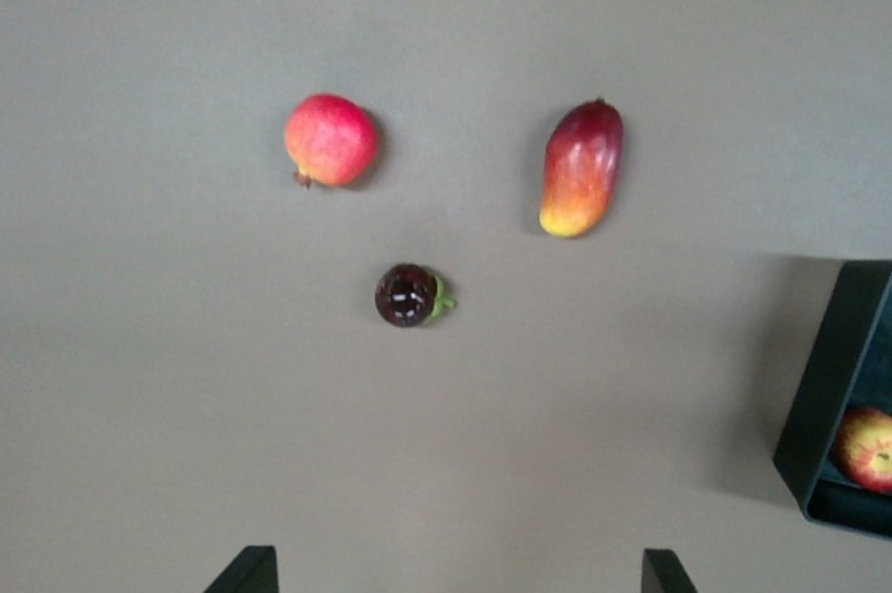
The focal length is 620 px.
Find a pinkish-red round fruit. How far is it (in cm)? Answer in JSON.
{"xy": [331, 142], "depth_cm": 53.8}
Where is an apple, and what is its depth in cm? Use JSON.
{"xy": [873, 451], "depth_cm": 56.6}
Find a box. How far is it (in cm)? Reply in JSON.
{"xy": [888, 356], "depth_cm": 61.1}
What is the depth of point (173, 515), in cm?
70.6
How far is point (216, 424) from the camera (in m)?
0.677
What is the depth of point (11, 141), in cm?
62.1
